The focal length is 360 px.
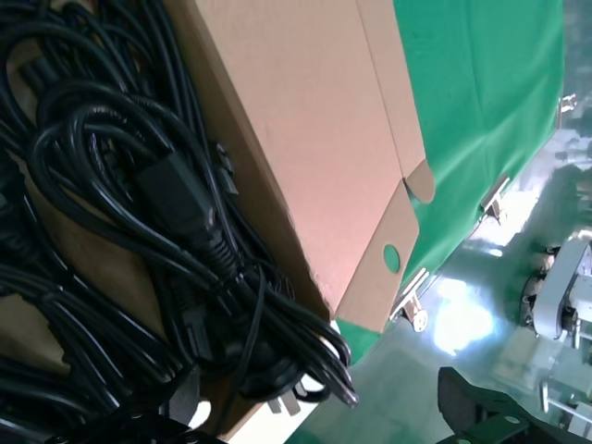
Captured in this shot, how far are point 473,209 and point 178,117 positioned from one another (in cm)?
40.6

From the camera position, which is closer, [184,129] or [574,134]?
[184,129]

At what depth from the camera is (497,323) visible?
9.467 feet

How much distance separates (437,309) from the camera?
2.298 m

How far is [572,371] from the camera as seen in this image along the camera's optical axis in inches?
169.42

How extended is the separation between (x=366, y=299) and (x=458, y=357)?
274.6 cm

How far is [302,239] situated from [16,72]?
0.159m

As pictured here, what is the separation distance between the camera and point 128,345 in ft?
0.571

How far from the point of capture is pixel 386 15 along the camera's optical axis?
30.4cm

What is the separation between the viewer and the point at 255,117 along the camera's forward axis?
7.47 inches

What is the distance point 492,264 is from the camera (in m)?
2.644

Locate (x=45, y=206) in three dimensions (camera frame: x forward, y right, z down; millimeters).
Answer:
(174, -122, -9)

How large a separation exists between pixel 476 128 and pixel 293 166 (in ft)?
1.079

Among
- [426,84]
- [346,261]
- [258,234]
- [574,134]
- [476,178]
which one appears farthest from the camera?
[574,134]

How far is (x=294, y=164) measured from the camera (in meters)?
0.214

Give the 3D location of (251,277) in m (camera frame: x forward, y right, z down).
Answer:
(0.176, -0.023, 0.026)

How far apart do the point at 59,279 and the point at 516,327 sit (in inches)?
146.82

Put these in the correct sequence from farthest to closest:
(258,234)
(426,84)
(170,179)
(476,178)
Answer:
1. (476,178)
2. (426,84)
3. (258,234)
4. (170,179)

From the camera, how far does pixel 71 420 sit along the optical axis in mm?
176

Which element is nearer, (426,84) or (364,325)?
(364,325)

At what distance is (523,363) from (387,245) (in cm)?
398.7

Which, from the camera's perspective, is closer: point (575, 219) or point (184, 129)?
point (184, 129)

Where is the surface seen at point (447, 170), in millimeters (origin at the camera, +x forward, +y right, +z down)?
(414, 171, -62)
